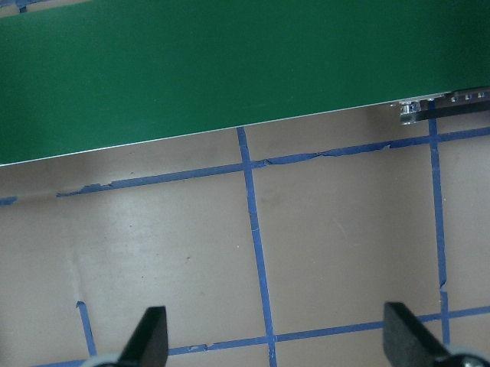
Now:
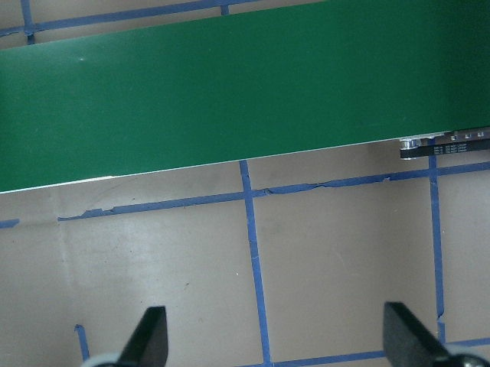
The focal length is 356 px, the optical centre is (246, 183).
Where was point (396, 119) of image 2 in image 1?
[395, 81]
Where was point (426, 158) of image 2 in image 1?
[426, 123]
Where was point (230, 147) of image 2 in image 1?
[227, 114]
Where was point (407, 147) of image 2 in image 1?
[407, 111]
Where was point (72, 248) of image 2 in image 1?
[71, 224]
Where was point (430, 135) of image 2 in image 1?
[429, 97]
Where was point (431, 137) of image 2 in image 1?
[430, 99]
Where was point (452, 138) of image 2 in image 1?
[453, 99]
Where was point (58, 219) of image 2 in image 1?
[57, 195]
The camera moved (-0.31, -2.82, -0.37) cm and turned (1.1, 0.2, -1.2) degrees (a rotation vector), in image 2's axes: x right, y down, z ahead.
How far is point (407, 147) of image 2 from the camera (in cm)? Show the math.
Match in image 1: (407, 111)
Lens distortion: small
Without the rotation = (407, 111) rotated by (-1.1, -0.2, 1.2) degrees = (406, 122)
Parallax in y = 122 - 147 = -25 px
Pixels from centre = 122 - 183 = -61 px
Depth = (focal length * move down - pixels from centre * move ahead) / parallax = (356 * (-2.82) - (-61) * (-0.37)) / (-25) = (-1003.92 - 22.57) / (-25) = -1026.49 / (-25) = 41.1 cm
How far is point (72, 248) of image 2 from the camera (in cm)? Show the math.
Match in image 1: (71, 224)
Lens distortion: small
Without the rotation = (71, 224) rotated by (-1.1, -0.2, 1.2) degrees = (68, 227)
Parallax in y = 227 - 248 = -21 px
Pixels from centre = 227 - 183 = 44 px
Depth = (focal length * move down - pixels from centre * move ahead) / parallax = (356 * (-2.82) - 44 * (-0.37)) / (-21) = (-1003.92 - (-16.28)) / (-21) = -987.64 / (-21) = 47.0 cm
